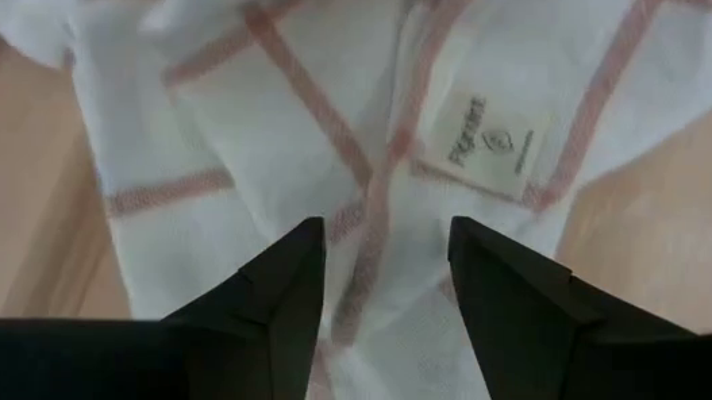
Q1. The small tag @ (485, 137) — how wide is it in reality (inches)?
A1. 1.2 in

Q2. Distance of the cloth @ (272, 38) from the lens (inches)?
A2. 4.8 in

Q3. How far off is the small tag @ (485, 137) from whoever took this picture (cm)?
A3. 12.0 cm

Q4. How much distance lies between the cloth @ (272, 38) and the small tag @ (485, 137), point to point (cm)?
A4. 6.5 cm

